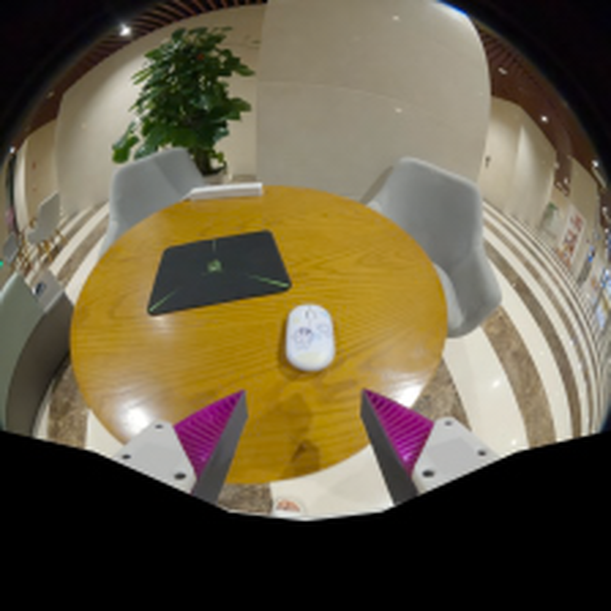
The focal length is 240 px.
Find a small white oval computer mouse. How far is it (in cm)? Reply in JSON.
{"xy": [309, 342], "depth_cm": 28.2}
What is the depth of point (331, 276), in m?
0.414
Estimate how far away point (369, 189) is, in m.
1.188
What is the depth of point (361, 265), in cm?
44.5
